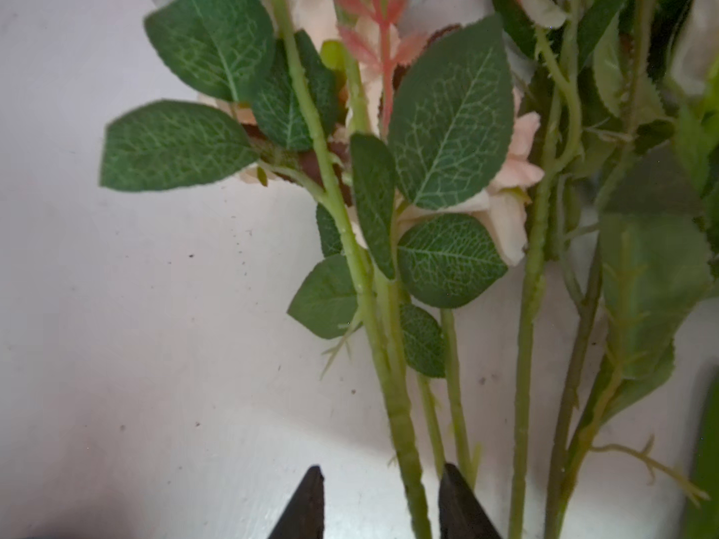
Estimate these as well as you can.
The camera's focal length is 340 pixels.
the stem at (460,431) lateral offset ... right by 3.1 cm
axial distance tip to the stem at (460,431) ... 3.5 cm
